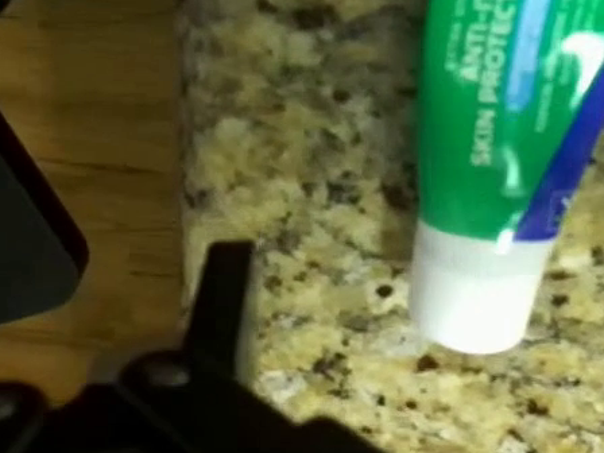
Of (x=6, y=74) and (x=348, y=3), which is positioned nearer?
(x=348, y=3)

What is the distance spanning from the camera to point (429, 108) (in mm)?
166

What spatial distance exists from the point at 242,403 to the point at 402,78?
0.087m

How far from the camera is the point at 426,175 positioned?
0.564 ft

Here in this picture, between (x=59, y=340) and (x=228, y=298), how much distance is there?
1.317m

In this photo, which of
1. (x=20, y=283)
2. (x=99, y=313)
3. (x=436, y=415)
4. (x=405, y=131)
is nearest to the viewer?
(x=405, y=131)

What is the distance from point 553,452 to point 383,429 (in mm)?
40

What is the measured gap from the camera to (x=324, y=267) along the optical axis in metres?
0.209

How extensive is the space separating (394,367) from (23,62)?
1.015 m

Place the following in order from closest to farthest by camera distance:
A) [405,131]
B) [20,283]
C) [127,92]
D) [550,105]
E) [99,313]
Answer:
1. [550,105]
2. [405,131]
3. [20,283]
4. [127,92]
5. [99,313]

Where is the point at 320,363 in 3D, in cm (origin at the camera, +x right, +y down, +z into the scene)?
(0.4, 3.1, 22.6)

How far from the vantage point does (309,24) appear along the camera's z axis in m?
0.175

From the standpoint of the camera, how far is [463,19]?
0.155 meters

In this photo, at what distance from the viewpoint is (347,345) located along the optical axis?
221 mm

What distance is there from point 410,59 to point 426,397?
8.6cm

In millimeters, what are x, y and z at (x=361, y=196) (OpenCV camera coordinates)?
(12, -6, 197)

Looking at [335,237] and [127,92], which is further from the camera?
[127,92]

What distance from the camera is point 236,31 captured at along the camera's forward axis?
0.178 meters

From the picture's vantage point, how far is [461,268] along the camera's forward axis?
6.91 inches

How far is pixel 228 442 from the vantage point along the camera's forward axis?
9.9 cm

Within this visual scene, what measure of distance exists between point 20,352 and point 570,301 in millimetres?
1310

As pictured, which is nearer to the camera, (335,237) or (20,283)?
(335,237)

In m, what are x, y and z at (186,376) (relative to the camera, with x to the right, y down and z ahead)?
(-0.013, 0.017, 0.117)
